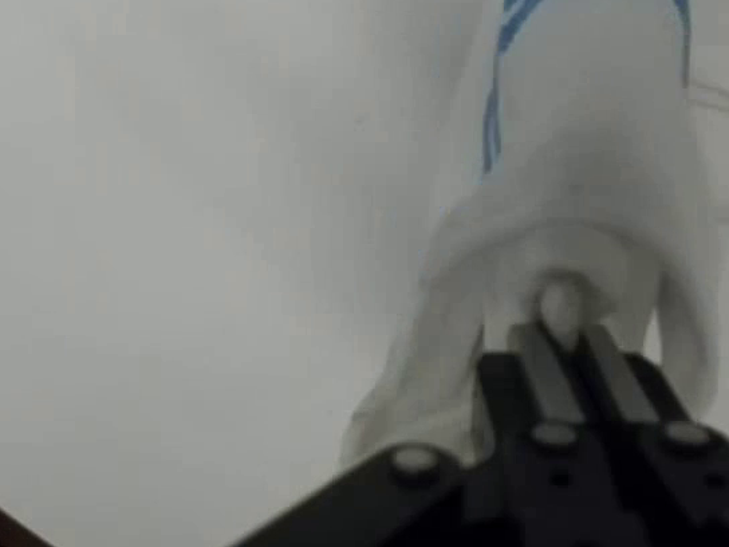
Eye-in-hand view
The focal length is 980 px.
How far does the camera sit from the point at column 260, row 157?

Its depth is about 15.8 in.

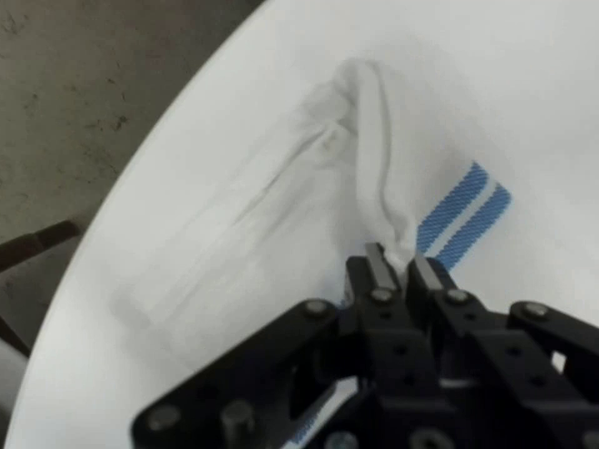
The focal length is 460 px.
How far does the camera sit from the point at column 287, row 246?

Its depth is about 8.7 in.

